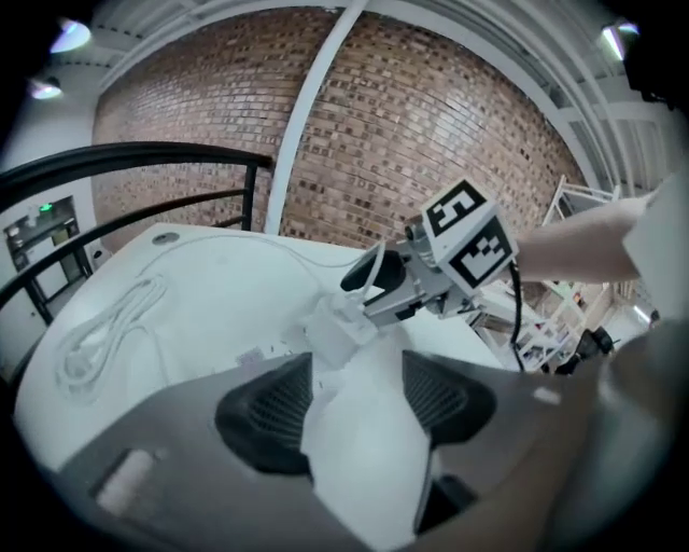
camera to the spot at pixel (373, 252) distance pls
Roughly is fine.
About 22cm
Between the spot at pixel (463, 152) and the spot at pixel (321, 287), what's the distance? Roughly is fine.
About 125cm
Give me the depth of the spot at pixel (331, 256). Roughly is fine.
About 41cm
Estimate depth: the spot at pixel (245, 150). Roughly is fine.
About 85cm
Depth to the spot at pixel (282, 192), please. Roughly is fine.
About 88cm
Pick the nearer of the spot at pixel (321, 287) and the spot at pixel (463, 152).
The spot at pixel (321, 287)
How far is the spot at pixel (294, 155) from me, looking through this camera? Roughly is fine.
About 79cm
